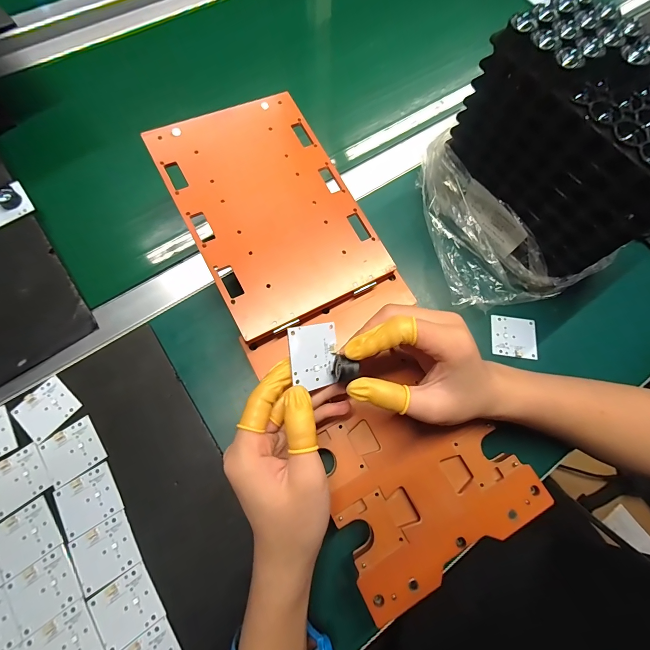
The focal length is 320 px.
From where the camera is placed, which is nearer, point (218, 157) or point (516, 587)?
point (218, 157)

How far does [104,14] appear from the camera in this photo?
0.538 m

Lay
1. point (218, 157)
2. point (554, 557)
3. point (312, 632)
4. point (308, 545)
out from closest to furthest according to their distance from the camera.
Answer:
point (308, 545), point (312, 632), point (218, 157), point (554, 557)

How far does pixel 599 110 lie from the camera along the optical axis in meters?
0.236

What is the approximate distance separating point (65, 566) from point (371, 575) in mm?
246

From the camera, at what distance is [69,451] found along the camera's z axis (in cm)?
28.5

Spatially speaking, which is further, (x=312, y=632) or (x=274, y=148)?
(x=274, y=148)

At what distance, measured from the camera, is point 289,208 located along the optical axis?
31.6 cm

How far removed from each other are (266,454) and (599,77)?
0.369 metres

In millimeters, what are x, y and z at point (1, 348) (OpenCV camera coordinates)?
(-318, 23, 316)

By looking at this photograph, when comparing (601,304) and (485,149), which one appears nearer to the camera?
(485,149)

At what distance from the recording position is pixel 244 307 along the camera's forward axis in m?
0.282

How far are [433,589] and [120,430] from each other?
0.960ft

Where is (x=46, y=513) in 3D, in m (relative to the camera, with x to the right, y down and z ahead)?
(-0.235, 0.159, 0.272)

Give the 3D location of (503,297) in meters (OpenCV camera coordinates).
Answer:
(0.195, -0.030, 0.351)

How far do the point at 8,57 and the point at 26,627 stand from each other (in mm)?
692

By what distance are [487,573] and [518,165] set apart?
438 mm

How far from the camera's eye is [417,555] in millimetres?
248

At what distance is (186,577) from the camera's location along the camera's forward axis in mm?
268

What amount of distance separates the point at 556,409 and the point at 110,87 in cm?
82.2

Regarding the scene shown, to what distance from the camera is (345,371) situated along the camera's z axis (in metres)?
0.226

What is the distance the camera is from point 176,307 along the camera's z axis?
0.345 m

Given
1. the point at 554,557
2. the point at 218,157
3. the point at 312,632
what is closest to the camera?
the point at 312,632
